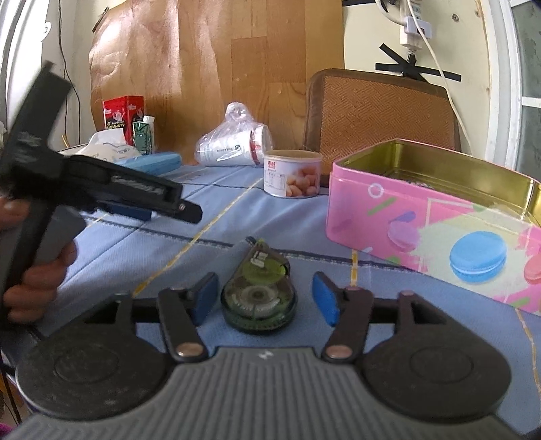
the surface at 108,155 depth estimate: 41.2 cm
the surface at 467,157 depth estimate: 32.8 cm
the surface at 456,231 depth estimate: 14.6 cm
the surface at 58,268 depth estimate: 13.7 cm
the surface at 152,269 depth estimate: 19.3 cm
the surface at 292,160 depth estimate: 31.5 cm
